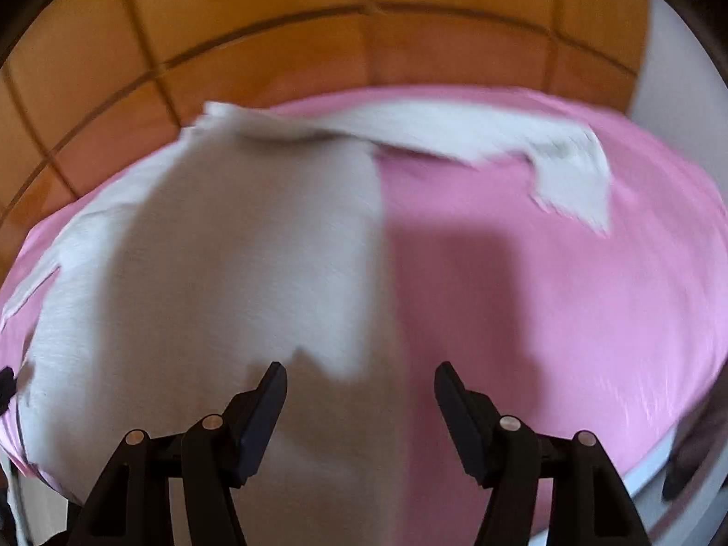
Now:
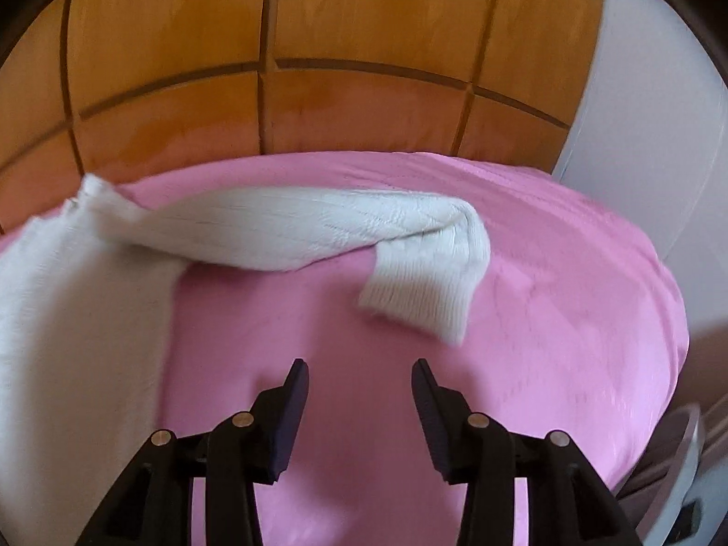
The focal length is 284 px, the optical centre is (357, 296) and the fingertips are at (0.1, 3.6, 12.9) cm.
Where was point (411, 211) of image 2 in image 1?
[548, 126]
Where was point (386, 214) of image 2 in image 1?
[529, 127]
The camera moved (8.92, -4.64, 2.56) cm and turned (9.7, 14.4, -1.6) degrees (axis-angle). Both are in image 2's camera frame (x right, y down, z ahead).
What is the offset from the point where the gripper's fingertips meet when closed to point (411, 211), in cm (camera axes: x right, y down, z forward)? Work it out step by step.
Match in image 1: (548, 126)
Lens distortion: too large to triangulate
Estimated depth: about 23.0 cm
Right of the camera: about 4.6 cm
Down from the camera: about -7.2 cm
From the fingertips = (right, down, depth) - fingertips = (4.6, -7.2, 23.0) - (0.1, 3.6, 12.9) = (4.5, -10.8, 10.1) cm
Between the fingers? no
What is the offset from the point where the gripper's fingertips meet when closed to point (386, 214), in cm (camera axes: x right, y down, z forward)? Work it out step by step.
Match in image 1: (529, 127)
Lens distortion: too large to triangulate
Estimated depth: about 22.5 cm
Right of the camera: about 2.4 cm
Down from the camera: about -6.7 cm
From the fingertips = (right, down, depth) - fingertips = (2.4, -6.7, 22.5) - (0.1, 3.6, 12.9) = (2.3, -10.3, 9.6) cm
Between the fingers? no
